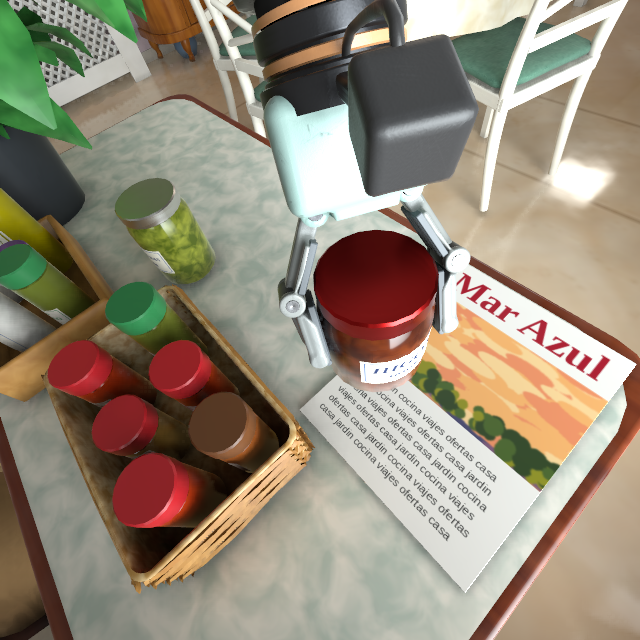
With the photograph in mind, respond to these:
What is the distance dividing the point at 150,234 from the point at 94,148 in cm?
50.8

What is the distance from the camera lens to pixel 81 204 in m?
0.637

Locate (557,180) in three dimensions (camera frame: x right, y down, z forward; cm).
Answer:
(105.7, -62.1, 154.6)

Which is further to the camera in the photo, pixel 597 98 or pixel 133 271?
pixel 597 98

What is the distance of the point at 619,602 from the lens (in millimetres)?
816

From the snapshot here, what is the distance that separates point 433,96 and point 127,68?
3.475 metres

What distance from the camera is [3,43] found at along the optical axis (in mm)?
361

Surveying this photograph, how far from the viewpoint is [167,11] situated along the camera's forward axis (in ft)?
7.969

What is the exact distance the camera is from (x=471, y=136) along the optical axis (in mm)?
1791

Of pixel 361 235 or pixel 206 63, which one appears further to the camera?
pixel 206 63

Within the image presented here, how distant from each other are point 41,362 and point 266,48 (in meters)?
0.454

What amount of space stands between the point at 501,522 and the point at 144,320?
0.364m

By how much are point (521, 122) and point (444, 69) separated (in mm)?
2219

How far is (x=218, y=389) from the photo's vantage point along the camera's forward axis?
1.114ft

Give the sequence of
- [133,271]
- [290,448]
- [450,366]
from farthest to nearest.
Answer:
[133,271] → [450,366] → [290,448]

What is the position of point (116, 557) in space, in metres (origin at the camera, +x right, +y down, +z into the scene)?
(-0.195, 0.227, 0.332)

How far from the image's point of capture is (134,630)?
301 mm

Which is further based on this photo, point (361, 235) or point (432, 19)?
point (432, 19)

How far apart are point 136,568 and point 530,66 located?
1.583 m

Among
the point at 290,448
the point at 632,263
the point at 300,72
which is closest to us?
the point at 300,72

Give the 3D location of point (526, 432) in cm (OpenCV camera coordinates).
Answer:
(19.9, 10.8, 33.4)

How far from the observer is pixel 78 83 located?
2.482 meters

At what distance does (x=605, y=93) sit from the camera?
5.972 ft
